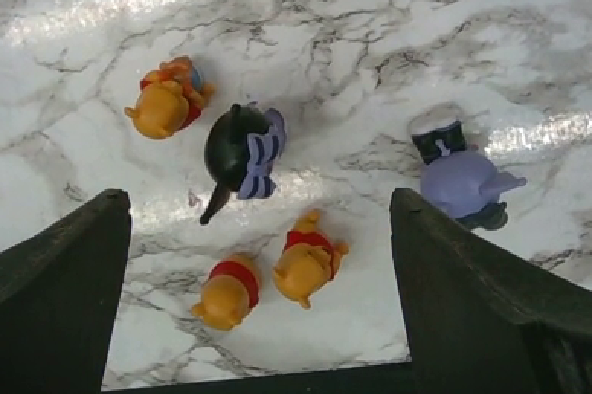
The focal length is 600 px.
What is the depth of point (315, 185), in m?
0.308
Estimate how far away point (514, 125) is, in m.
0.284
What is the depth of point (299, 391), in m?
0.338
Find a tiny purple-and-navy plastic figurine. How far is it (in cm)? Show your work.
Pixel: (463, 182)
Edge pixels: (412, 133), (507, 217)
Size in the image = √((507 - 412)² + (217 - 133)²) = 127 px
Actual size ≈ 5.6 cm
Distance from the camera = focal length × actual size / size in the image = 600 × 5.6 / 127 = 26.5 cm
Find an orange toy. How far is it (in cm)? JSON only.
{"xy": [310, 261], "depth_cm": 27.2}
